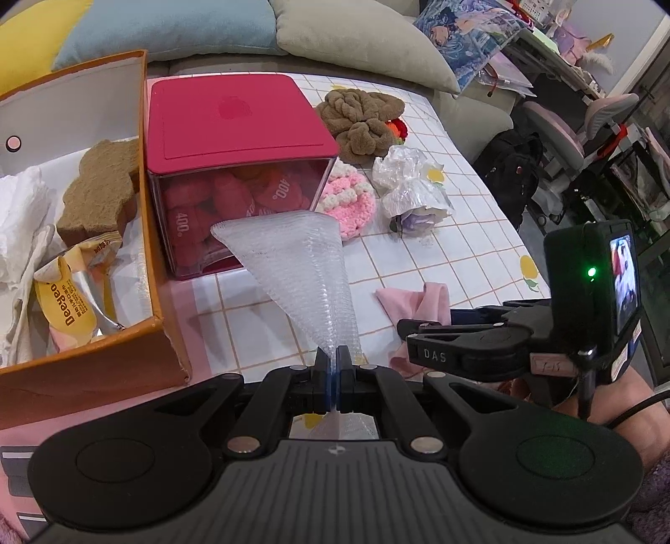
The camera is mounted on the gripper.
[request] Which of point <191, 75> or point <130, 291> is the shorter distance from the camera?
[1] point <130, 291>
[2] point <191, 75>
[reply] 1
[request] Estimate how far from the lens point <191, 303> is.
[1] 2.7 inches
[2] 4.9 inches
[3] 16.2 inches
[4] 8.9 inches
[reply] 4
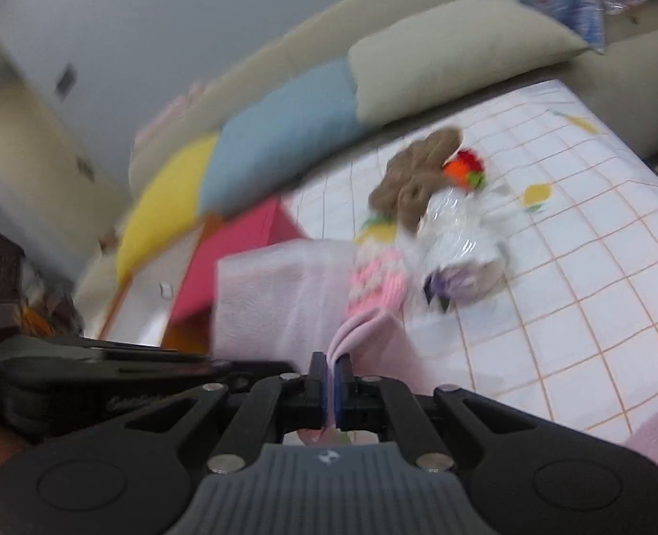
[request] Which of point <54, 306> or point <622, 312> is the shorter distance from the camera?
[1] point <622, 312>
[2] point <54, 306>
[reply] 1
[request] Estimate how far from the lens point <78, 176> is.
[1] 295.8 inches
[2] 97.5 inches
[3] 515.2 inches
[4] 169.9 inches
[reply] 2
